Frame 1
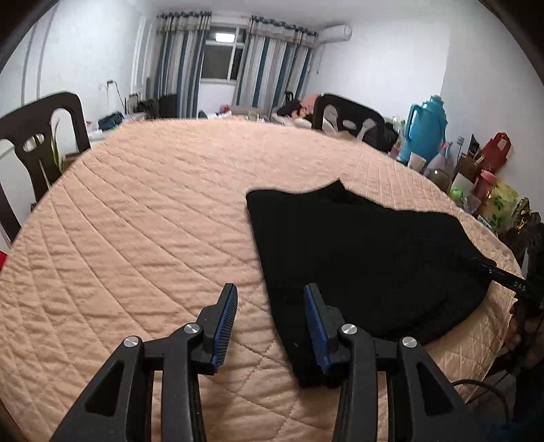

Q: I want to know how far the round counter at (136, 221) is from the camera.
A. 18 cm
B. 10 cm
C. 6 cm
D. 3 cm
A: A
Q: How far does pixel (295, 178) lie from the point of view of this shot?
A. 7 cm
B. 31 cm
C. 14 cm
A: B
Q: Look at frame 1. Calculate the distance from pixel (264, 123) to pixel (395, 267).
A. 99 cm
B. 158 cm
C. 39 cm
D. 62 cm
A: D
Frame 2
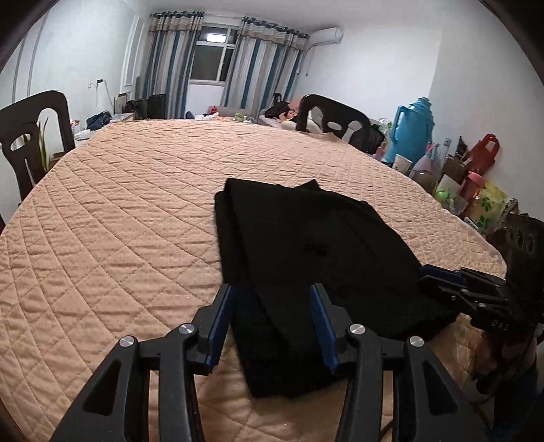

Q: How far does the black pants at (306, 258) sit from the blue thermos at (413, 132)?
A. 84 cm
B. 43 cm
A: A
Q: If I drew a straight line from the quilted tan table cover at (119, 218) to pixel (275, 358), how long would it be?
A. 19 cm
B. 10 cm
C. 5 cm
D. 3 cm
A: A
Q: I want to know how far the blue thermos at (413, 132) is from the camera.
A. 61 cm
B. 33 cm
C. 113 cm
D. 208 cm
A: A
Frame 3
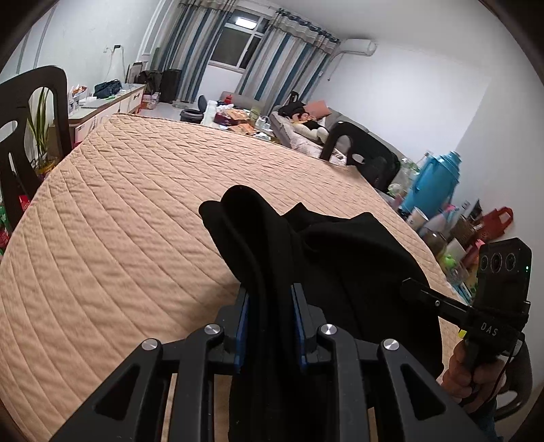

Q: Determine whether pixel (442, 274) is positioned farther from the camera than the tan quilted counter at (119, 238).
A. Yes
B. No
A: A
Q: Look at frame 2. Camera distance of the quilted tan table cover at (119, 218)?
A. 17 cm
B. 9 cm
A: A
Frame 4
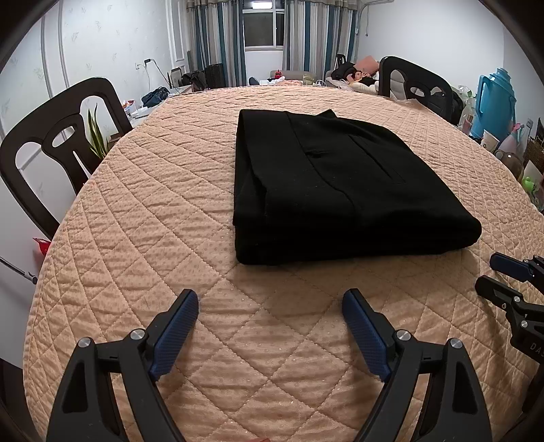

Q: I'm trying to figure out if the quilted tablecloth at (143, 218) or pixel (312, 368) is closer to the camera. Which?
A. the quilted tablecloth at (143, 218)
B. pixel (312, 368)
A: B
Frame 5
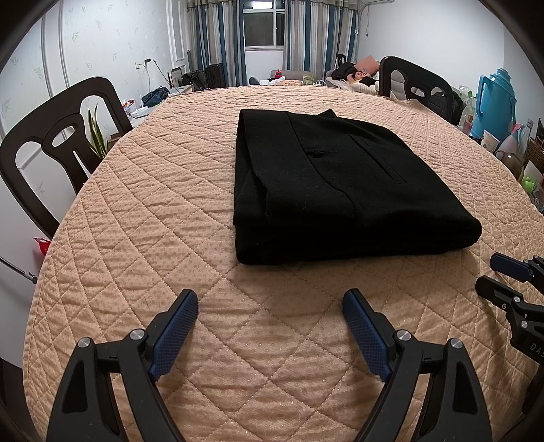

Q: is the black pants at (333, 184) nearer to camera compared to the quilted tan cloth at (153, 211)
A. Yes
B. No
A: A
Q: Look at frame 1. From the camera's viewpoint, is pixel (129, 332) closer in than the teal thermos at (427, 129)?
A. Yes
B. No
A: A
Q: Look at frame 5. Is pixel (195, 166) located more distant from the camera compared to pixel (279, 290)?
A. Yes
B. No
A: A
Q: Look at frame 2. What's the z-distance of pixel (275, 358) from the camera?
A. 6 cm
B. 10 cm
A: B
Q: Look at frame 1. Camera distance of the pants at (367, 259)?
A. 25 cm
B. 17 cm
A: B
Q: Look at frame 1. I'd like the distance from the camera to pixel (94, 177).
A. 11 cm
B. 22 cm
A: B
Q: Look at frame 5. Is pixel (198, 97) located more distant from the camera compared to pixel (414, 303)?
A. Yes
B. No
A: A
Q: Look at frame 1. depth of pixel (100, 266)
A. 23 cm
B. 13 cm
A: B
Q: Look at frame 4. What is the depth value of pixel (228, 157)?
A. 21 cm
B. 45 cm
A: A
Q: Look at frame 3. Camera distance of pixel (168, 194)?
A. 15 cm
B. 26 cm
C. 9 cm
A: B
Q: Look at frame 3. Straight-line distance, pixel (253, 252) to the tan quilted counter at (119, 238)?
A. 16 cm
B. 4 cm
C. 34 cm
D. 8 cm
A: A
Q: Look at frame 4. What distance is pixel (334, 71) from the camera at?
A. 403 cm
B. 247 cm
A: B
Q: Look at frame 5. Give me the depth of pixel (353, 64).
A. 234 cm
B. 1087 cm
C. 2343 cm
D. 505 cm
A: A
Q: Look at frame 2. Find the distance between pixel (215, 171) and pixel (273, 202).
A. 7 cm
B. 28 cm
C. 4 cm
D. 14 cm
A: D
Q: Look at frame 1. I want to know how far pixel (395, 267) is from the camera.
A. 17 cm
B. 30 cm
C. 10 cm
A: A
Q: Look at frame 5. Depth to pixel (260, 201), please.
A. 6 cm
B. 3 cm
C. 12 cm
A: C
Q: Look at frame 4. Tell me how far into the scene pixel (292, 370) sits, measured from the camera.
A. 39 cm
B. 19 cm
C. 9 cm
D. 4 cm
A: C
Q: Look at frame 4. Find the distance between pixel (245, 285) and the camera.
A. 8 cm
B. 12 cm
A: B
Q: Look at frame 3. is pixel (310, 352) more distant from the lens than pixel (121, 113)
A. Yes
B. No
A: B
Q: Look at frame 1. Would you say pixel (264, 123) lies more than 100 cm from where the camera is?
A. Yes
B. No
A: B
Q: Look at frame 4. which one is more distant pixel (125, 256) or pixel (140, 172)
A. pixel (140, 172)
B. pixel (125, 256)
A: A
